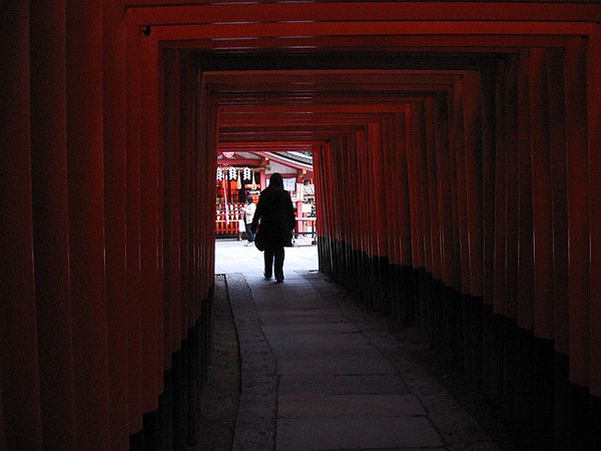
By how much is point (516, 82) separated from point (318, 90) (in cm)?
155

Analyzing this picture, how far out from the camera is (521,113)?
118 inches

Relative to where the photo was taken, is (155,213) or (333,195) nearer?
(155,213)

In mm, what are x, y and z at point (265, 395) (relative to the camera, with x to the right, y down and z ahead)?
(-220, 1083, 4105)

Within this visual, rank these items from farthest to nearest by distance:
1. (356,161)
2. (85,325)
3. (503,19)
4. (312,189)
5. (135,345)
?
(312,189), (356,161), (503,19), (135,345), (85,325)

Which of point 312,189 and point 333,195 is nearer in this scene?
point 333,195

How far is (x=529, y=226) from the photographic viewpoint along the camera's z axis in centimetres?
302

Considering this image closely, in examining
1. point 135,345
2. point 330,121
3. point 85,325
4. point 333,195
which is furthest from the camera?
point 333,195

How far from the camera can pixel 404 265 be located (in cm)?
581

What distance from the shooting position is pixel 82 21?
1385mm

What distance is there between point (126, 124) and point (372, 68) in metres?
1.91

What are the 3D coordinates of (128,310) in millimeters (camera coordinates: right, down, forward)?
(-514, 253, 1925)

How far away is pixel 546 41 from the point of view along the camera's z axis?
257cm

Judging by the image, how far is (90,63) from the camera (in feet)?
4.65

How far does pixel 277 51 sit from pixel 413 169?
2571mm

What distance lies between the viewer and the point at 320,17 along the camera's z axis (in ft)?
7.47

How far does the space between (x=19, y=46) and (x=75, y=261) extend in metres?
0.50

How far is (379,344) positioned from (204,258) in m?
1.95

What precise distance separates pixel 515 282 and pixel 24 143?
266 cm

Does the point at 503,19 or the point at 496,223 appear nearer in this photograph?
the point at 503,19

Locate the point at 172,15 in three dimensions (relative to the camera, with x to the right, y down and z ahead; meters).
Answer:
(-0.42, -0.69, 2.11)

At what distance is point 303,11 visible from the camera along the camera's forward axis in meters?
2.28

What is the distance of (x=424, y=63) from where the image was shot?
3451 millimetres
